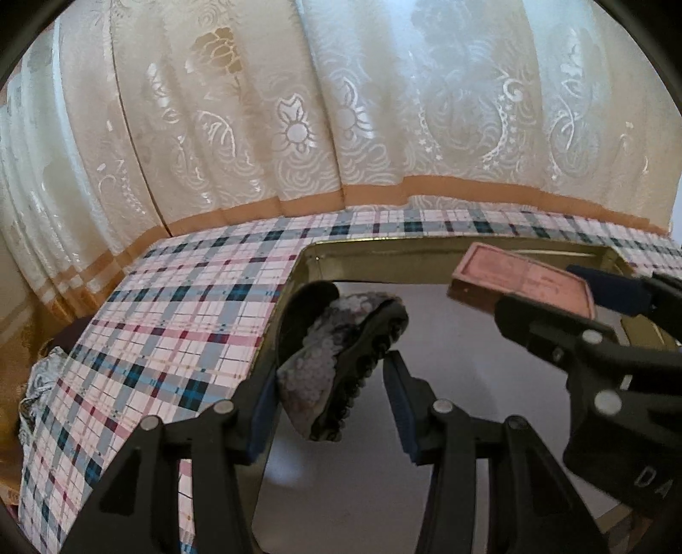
Is the plaid tablecloth located at [179, 306] nearer to the camera than the gold metal tin located at [384, 251], or the other way round? Reply in plain English. Should be the gold metal tin.
depth of the flat pink box located at [524, 283]
(Unit: cm) Reply in plain English. I'd say 9.2cm.
how far is the flat pink box located at [524, 283] from the gold metal tin located at [384, 251] in real life
(Unit: cm) Reply in plain English. Around 11.0cm.
Looking at this photo, what's the depth of the point at [482, 402]? (Unit: cm) Reply in plain English. 12.1cm.
Relative to the camera, is the point at [446, 388] nearer than the point at [479, 170]? True or false? True
Measure how far the point at [368, 272] and the plaid tablecloth located at [179, 306] are from each other. (Unit: cm) Reply in plain English. Just about 19.7cm.
